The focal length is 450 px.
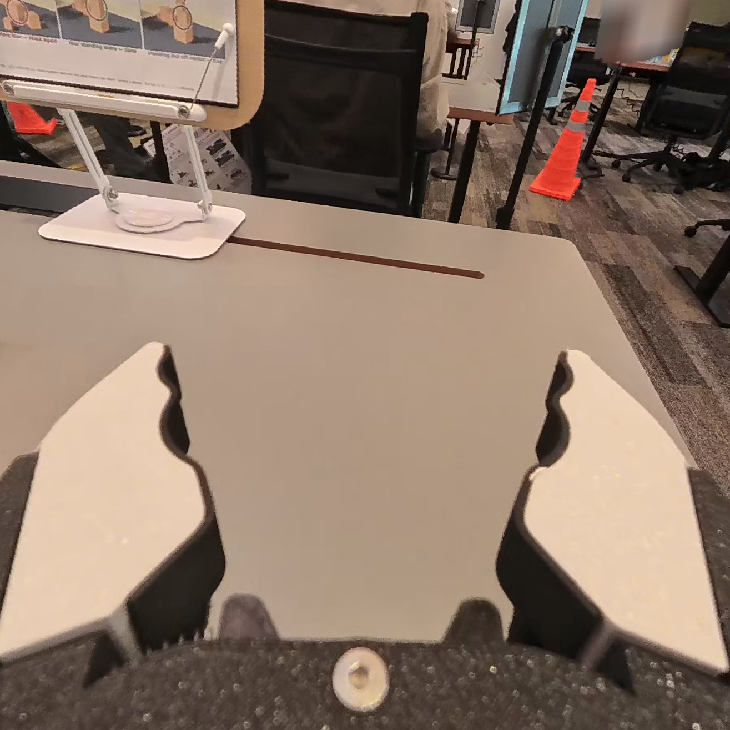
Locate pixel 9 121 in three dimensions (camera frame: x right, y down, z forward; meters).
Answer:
(-1.773, -1.206, 2.243)

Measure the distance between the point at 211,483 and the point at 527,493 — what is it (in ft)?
0.902

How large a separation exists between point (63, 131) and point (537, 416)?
4.296m

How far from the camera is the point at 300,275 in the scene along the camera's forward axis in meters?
0.546

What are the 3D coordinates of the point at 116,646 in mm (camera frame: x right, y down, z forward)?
(-33, 37, 58)

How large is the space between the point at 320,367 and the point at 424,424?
0.368 ft

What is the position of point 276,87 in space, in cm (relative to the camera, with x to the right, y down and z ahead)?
(-23.3, -72.5, 118.4)

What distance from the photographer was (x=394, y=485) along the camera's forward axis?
0.322 metres

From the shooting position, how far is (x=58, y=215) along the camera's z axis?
0.616 metres

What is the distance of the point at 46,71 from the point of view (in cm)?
47.8

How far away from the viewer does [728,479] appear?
4.391ft

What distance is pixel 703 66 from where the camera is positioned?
3.174 metres

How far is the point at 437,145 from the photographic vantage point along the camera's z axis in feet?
4.231

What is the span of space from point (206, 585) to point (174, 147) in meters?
2.011

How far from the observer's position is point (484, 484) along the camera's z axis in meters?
0.329

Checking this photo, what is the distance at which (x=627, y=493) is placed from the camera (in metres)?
0.077

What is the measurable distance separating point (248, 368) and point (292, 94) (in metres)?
1.070
